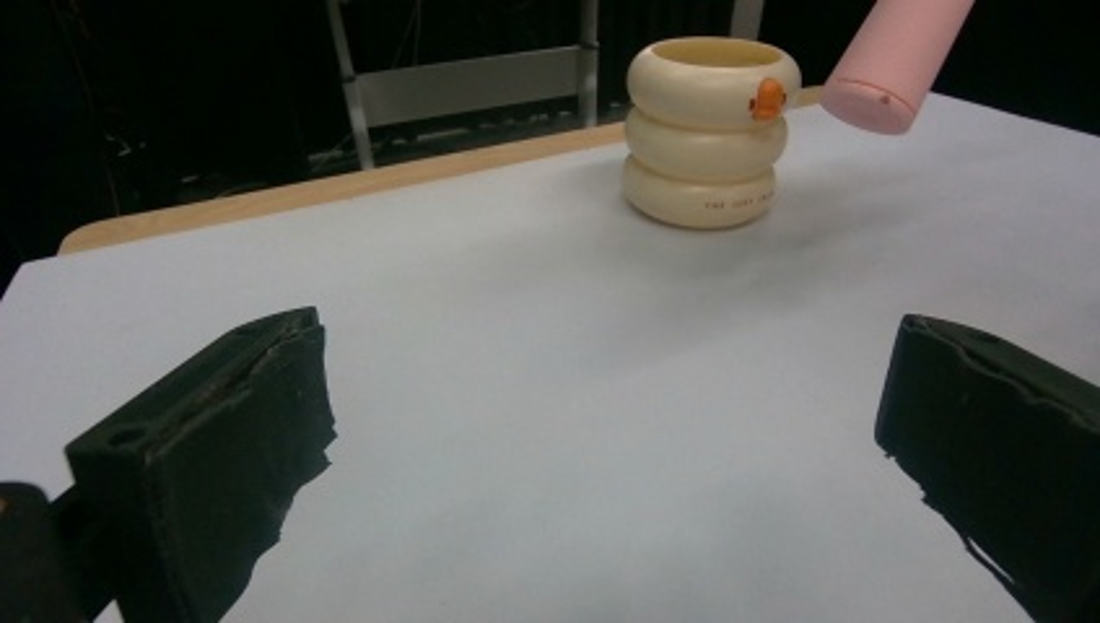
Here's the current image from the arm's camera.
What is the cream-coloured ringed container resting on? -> It is resting on the white surface of the table.
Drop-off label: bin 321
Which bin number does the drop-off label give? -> Bin 321
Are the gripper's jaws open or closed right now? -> The gripper is open, with a wide gap between its jaws.
Do you know how wide the thing at pixel column 706, row 128 is? (Unit: m) Leave out the unit. -> 0.096
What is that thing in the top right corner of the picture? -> It is a smooth pink cylindrical object, only partly in view.
